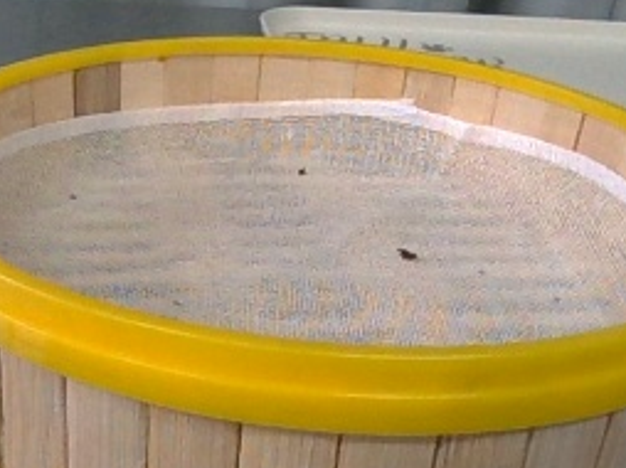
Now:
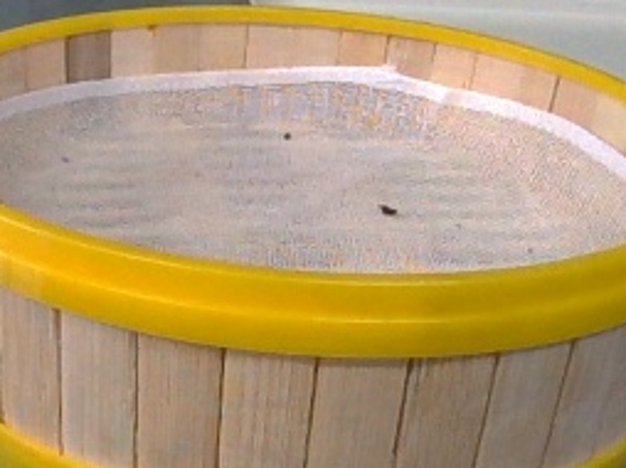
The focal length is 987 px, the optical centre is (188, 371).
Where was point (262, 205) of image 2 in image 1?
[276, 247]
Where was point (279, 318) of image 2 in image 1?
[300, 393]
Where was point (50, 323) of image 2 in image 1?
[56, 390]
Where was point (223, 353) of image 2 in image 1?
[239, 428]
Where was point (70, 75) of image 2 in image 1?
[78, 108]
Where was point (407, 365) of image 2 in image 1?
[436, 442]
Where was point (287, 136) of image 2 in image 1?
[301, 172]
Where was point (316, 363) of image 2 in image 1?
[339, 439]
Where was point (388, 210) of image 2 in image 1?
[407, 254]
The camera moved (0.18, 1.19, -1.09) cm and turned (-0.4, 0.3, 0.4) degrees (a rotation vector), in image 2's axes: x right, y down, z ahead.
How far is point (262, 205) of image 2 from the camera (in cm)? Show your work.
In image 1: (276, 247)
Lens distortion: small
Without the rotation = (276, 247) rotated by (0.4, -0.3, -0.4) degrees = (270, 239)
Shift in y = 239 − 205 = 34 px
Pixels from centre = 239 − 371 = -132 px
Depth = (focal length × move down − pixels from centre × move ahead) / shift = (987 × 1.19 − (-132) × (-1.09)) / 34 = (1174.53 − 143.88) / 34 = 1030.65 / 34 = 30.3 cm
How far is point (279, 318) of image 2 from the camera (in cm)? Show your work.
In image 1: (300, 393)
Lens distortion: small
Without the rotation = (300, 393) rotated by (0.4, -0.3, -0.4) degrees = (295, 385)
Shift in y = 385 − 318 = 67 px
Pixels from centre = 385 − 371 = 14 px
Depth = (focal length × move down − pixels from centre × move ahead) / shift = (987 × 1.19 − 14 × (-1.09)) / 67 = (1174.53 − (-15.26)) / 67 = 1189.79 / 67 = 17.8 cm
